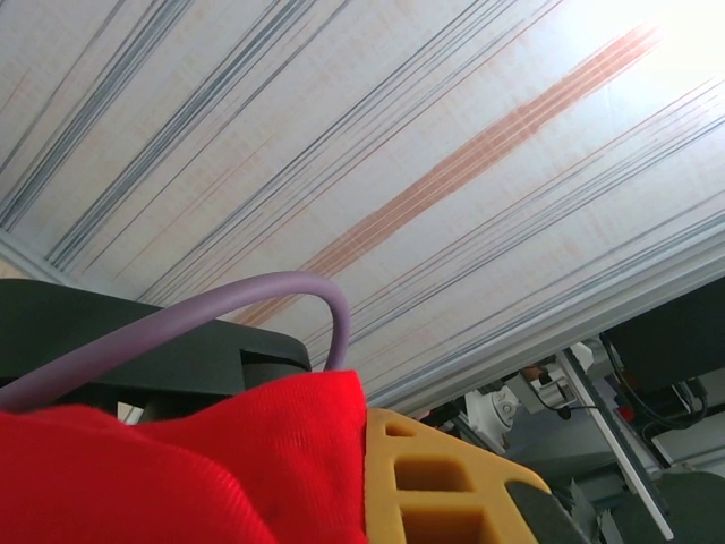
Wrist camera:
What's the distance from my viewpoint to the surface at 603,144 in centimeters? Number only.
45.3

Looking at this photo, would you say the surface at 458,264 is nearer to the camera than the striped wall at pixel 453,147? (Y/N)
N

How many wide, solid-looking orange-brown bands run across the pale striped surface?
Just one

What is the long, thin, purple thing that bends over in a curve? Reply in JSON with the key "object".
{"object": "cable or tube"}

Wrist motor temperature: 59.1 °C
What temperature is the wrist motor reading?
The wrist motor is reading 59.1 °C.

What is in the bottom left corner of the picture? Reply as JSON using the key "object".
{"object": "bright red fabric"}

